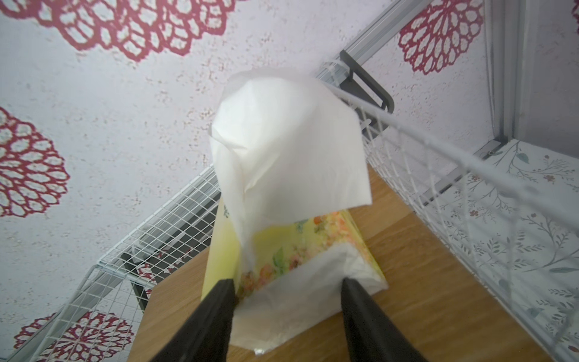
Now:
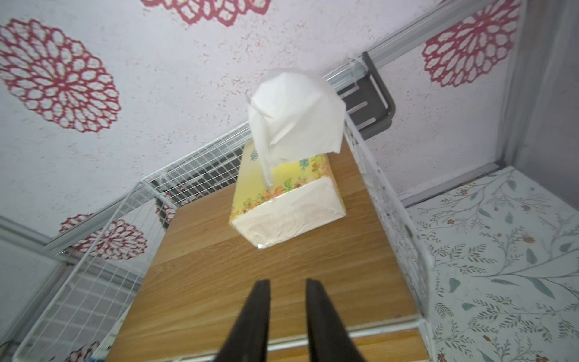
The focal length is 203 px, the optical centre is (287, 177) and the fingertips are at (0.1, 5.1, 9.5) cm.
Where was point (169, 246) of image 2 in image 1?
[141, 354]
